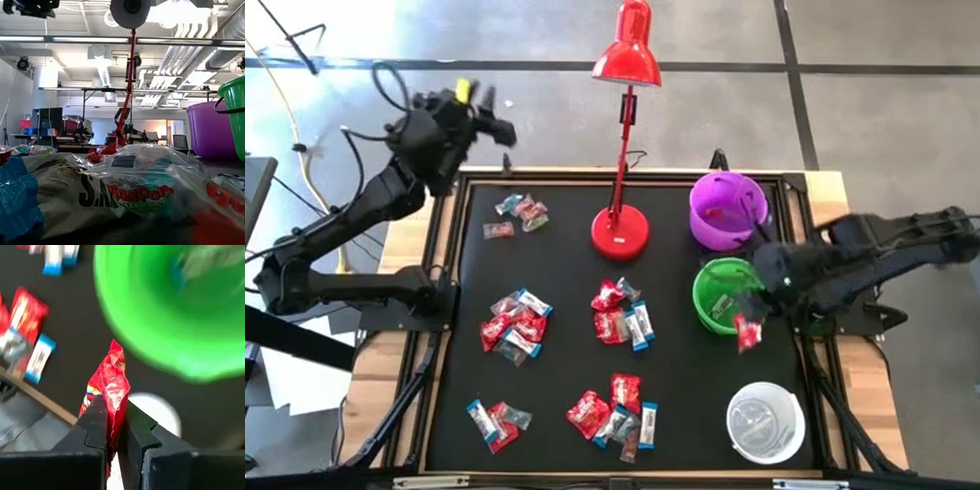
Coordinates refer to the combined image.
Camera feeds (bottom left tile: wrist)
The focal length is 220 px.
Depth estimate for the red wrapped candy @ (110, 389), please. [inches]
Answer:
That's 3.7 in.
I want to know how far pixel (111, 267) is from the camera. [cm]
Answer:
18.9 cm.
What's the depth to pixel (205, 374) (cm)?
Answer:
Estimated at 18.1 cm.
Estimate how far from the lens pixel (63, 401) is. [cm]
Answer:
Roughly 44.3 cm.
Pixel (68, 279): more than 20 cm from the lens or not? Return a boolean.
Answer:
true
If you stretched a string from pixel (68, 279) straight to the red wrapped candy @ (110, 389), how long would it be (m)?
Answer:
I'd say 0.298 m.
